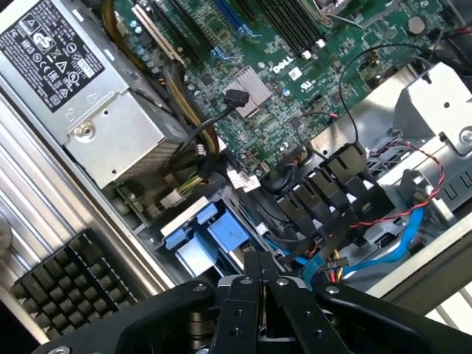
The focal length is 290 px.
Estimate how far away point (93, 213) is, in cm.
38.7
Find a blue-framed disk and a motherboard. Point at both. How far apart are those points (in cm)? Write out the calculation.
Blue-framed disk: at (222, 233), depth ≈ 22.5 cm
Motherboard: at (313, 95), depth ≈ 35.4 cm
Difference in the image plane ≈ 18.0 cm
Depth difference = 35.4 − 22.5 = 12.9 cm
Straight-line distance = √(difference in the image plane² + depth difference²) = √(18.0² + 12.9²) = 22.1 cm
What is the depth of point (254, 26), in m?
0.347
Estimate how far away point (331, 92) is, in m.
0.354
